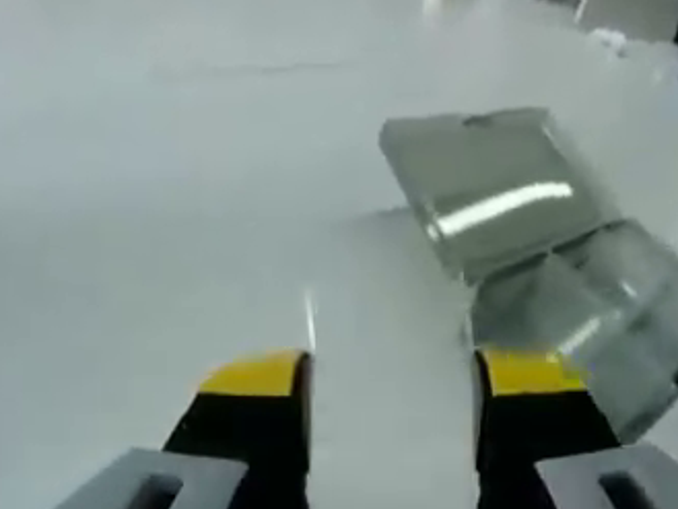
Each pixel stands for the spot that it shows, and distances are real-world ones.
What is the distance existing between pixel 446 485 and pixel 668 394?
11.9 centimetres

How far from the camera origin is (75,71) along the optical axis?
436 mm

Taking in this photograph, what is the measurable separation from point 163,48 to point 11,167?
0.29 m

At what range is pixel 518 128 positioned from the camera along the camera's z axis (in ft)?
1.02

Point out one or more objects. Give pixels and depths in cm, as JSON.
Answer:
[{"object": "white table", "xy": [77, 223], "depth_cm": 27.5}]

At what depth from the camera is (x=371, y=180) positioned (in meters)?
0.35

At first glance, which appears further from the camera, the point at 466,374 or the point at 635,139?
the point at 635,139

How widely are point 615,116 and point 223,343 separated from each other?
1.980 feet

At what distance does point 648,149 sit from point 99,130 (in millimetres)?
645

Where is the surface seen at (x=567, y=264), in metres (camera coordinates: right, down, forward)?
(0.130, 0.011, 0.229)

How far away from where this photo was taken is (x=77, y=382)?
0.652 ft

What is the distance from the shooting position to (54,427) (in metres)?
0.18

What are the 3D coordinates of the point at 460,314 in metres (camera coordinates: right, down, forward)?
(0.074, 0.039, 0.265)

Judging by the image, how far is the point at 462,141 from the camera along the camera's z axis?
287 millimetres

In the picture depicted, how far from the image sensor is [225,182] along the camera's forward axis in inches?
12.94

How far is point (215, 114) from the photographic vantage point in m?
0.40

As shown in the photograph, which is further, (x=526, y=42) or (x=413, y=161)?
(x=526, y=42)

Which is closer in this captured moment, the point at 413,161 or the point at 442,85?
the point at 413,161
